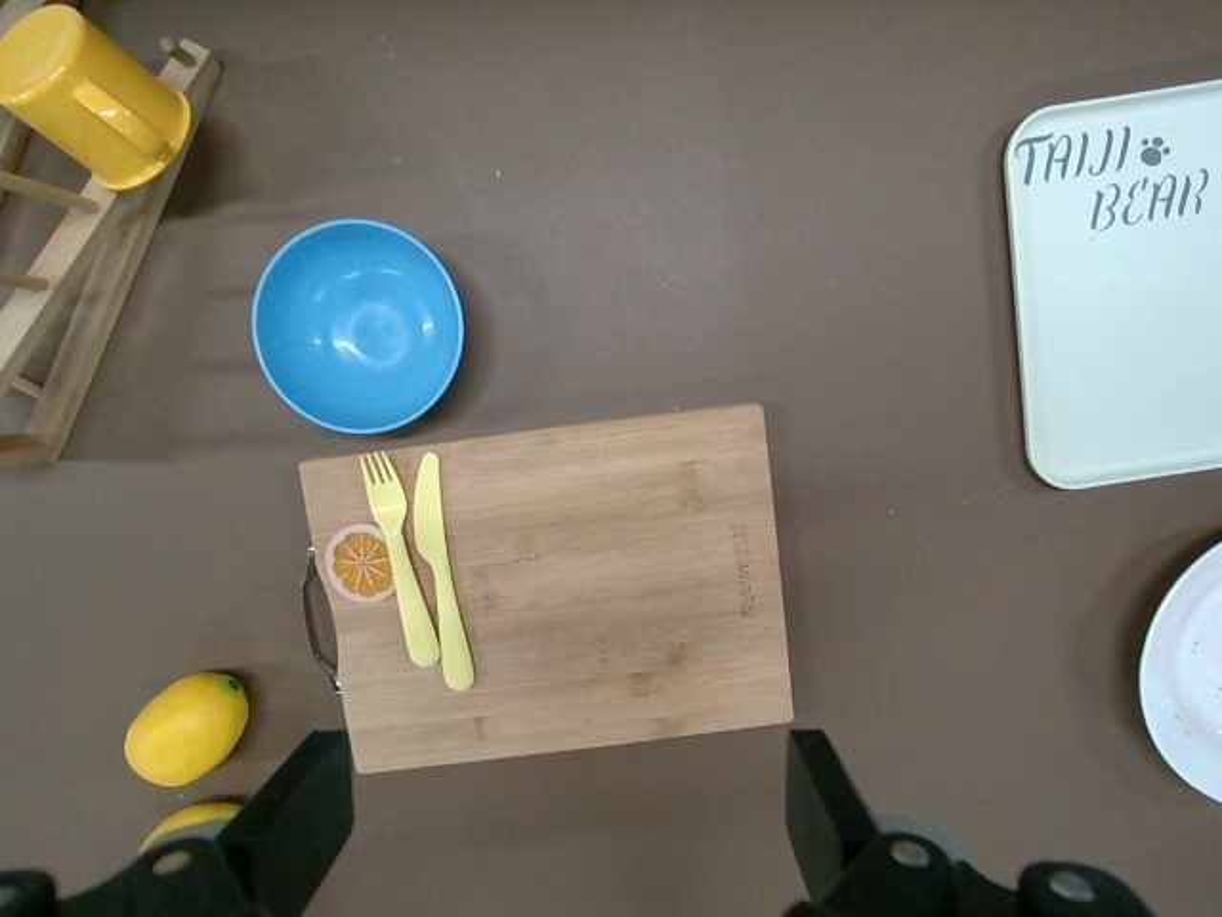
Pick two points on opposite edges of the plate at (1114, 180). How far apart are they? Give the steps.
Actual size ≈ 26.6 cm
Opposite edges: (1113, 98), (1113, 482)
Size in pixels = 482 - 98 = 384 px
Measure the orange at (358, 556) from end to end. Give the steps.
Actual size ≈ 5.7 cm
Opposite edges: (358, 524), (358, 602)
Size in pixels = 602 - 524 = 78 px
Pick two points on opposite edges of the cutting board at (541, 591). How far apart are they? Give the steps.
Actual size ≈ 32.2 cm
Opposite edges: (334, 617), (777, 562)
Size in pixels = sqrt((777 - 334)^2 + (617 - 562)^2) = 446 px
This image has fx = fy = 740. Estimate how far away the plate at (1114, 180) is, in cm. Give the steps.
Depth = focal length * actual size / size in pixels = 740 * 26.6 / 384 = 51.3 cm
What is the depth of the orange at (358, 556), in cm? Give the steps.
Depth = focal length * actual size / size in pixels = 740 * 5.7 / 78 = 54.1 cm
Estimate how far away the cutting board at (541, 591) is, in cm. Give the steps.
Depth = focal length * actual size / size in pixels = 740 * 32.2 / 446 = 53.4 cm
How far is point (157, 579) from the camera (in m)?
0.543
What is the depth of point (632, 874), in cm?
57.3
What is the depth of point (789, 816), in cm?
14.6
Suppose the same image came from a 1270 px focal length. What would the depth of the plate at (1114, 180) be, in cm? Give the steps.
Depth = focal length * actual size / size in pixels = 1270 * 26.6 / 384 = 88.0 cm
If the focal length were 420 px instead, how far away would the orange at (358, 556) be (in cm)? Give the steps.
Depth = focal length * actual size / size in pixels = 420 * 5.7 / 78 = 30.7 cm
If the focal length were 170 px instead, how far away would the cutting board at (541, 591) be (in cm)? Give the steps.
Depth = focal length * actual size / size in pixels = 170 * 32.2 / 446 = 12.3 cm
